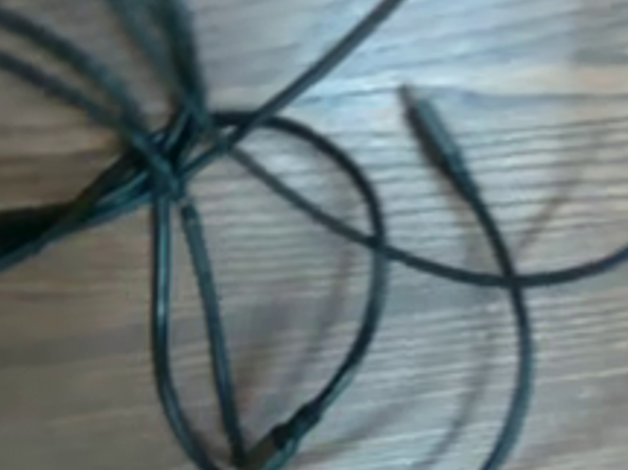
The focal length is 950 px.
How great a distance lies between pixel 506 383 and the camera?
334mm

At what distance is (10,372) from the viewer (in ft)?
1.055

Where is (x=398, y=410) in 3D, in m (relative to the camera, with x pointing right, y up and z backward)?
(0.031, -0.062, -0.332)

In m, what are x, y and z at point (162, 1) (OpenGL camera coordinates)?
(-0.047, 0.074, -0.310)

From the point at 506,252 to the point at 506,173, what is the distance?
0.028 meters

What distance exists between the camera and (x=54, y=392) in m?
0.323

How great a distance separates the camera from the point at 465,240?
1.071 ft

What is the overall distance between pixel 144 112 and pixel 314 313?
87 mm

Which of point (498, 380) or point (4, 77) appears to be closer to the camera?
point (4, 77)

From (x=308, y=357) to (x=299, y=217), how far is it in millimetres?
48

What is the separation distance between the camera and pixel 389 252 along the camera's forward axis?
325mm

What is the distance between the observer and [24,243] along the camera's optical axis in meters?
0.316

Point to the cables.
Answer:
[173, 179]

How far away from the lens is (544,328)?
333mm

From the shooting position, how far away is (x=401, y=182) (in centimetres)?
32.3

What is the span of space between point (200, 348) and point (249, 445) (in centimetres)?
3.8
